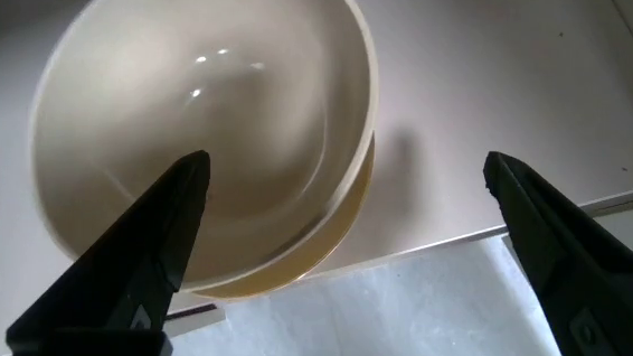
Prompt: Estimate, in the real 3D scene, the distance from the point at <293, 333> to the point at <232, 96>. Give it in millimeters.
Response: 472 mm.

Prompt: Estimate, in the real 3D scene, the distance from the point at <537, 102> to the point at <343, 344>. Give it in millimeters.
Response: 469 mm.

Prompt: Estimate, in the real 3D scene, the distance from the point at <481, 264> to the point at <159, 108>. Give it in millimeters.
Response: 496 mm.

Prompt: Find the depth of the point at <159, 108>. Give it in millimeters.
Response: 182 mm.

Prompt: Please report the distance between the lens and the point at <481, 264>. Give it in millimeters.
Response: 528 mm.

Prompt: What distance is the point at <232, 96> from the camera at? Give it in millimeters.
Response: 190 mm.

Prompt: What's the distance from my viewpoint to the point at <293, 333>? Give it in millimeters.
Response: 569 mm.

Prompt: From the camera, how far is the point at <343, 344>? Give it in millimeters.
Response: 551 mm.

